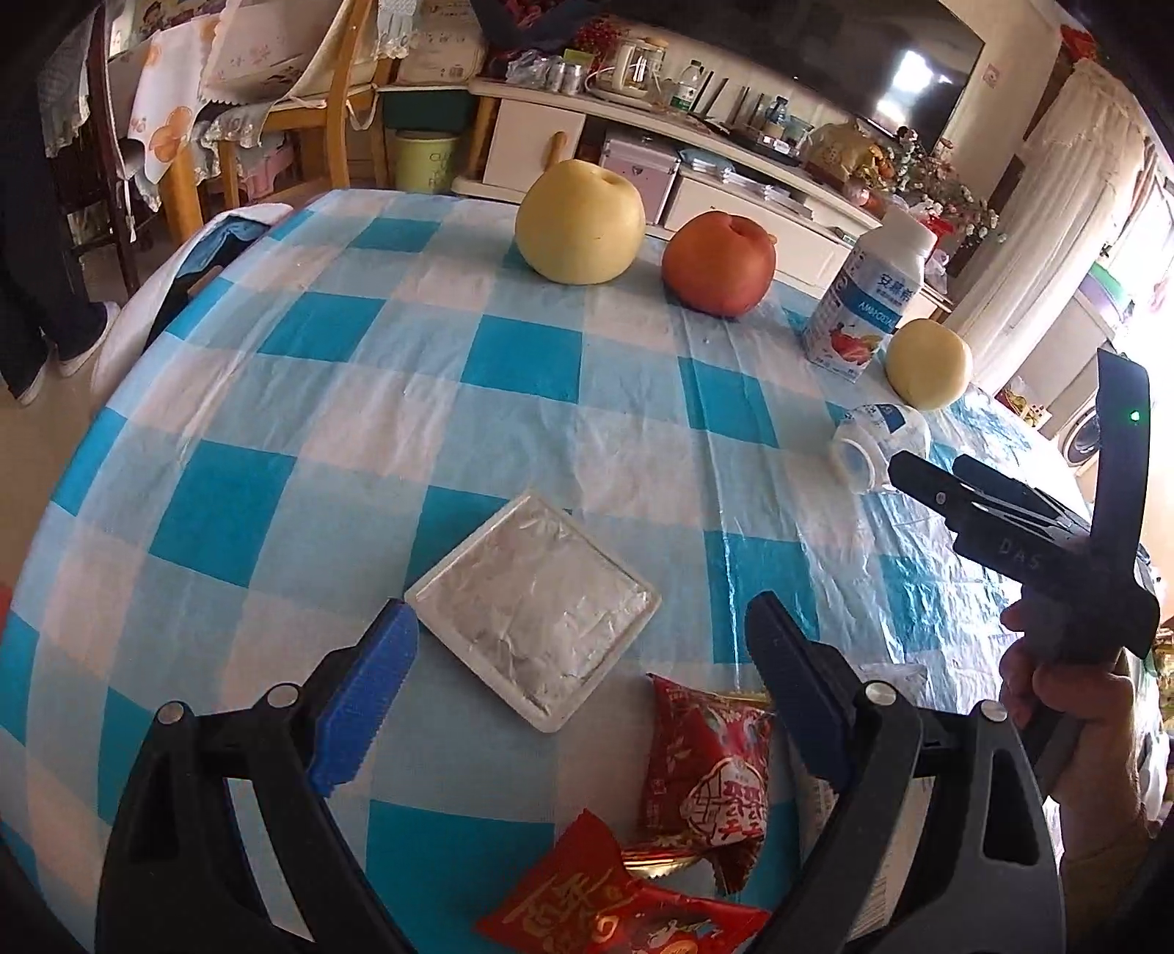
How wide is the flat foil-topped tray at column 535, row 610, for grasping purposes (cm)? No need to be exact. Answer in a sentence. The flat foil-topped tray at column 535, row 610 has a width of 6 centimetres.
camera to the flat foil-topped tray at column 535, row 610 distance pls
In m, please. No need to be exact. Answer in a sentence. The distance between the lens and the flat foil-topped tray at column 535, row 610 is 0.14 metres.
